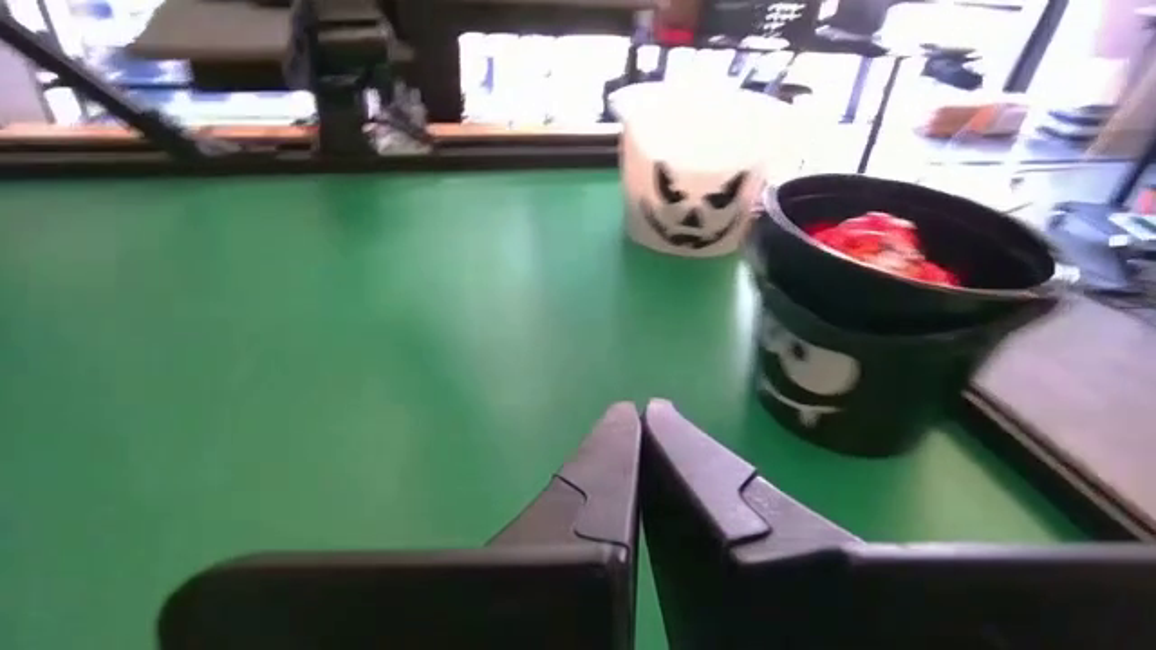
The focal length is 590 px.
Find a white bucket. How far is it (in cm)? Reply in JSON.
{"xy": [708, 138], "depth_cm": 44.2}
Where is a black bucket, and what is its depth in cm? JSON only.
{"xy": [857, 389], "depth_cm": 29.2}
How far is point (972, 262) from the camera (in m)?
0.33
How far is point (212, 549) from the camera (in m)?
0.24
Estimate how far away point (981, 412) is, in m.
0.34
